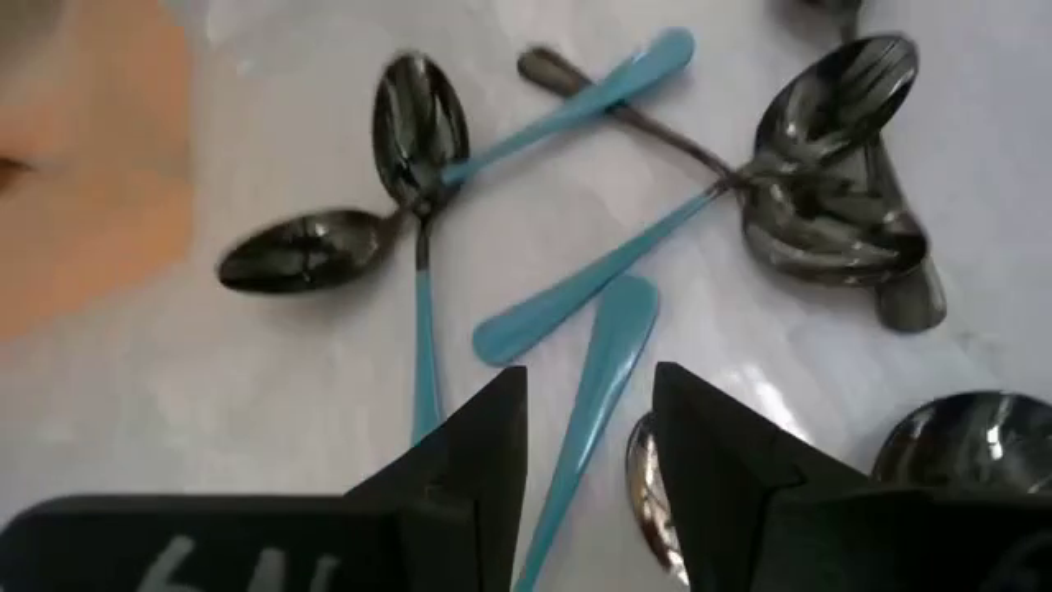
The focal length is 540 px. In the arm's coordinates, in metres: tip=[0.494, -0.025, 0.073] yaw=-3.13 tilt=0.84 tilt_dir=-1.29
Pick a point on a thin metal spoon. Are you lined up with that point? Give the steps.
Thin metal spoon: pixel (421, 142)
Spot straight below the gripper: (626, 448)
Error right in the picture: about -0.069 m
Error up in the picture: about 0.117 m
Picture right, in the arm's axes = (cos(yaw), sin(yaw)) = (cos(-3.13), sin(-3.13)) = (-1.000, -0.012)
Picture up, in the arm's axes = (-sin(yaw), cos(yaw)) = (0.012, -1.000)
Move = error right * picture right + error up * picture up = -0.069 * (-1.000, -0.012) + 0.117 * (0.012, -1.000) = (0.070, -0.116) m
New position = tip + move = (0.494, -0.025) + (0.070, -0.116) = (0.564, -0.141) m
Length of the move = sqrt(0.070^2 + (-0.116)^2) = 0.135 m
Lined up (within 0.02 m)? 0.135 >= 0.02, so no
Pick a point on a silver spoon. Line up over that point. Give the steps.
Silver spoon: pixel (911, 295)
Spot straight below the gripper: (626, 448)
Error right in the picture: about 0.089 m
Error up in the picture: about 0.041 m
Picture right, in the arm's axes = (cos(yaw), sin(yaw)) = (cos(-3.13), sin(-3.13)) = (-1.000, -0.012)
Picture up, in the arm's axes = (-sin(yaw), cos(yaw)) = (0.012, -1.000)
Move = error right * picture right + error up * picture up = 0.089 * (-1.000, -0.012) + 0.041 * (0.012, -1.000) = (-0.089, -0.042) m
New position = tip + move = (0.494, -0.025) + (-0.089, -0.042) = (0.405, -0.067) m
Length of the move = sqrt((-0.089)^2 + (-0.042)^2) = 0.098 m
Lined up before moving (within 0.02 m)? 0.098 >= 0.02, so no
